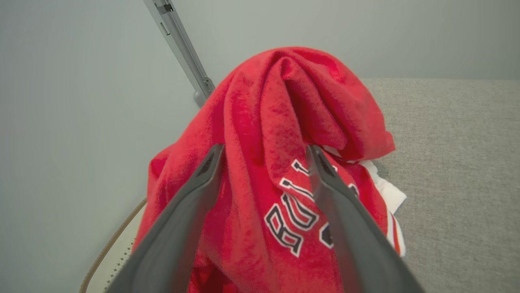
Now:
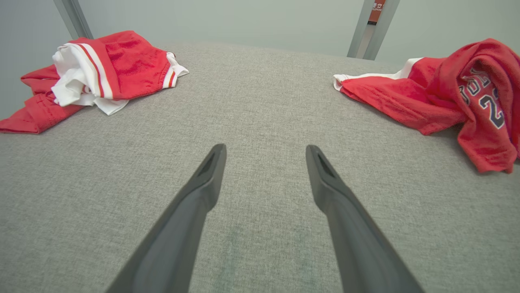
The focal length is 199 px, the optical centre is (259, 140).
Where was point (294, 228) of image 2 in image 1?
out of view
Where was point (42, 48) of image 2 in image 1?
[173, 103]
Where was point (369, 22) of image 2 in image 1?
out of view
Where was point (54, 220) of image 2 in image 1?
out of view
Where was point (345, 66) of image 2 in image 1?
out of view
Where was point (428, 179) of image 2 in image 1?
out of view
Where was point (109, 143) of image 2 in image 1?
out of view
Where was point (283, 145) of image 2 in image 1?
out of view
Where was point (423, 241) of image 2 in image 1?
out of view
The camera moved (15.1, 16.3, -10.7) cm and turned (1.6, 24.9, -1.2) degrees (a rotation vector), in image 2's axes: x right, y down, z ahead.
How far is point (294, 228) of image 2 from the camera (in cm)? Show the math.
In image 1: out of view, so can't triangulate
Depth ≈ 15.0 cm
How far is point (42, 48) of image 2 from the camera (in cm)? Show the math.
In image 1: (173, 103)
Lens distortion: too large to triangulate
Depth ≈ 53.6 cm
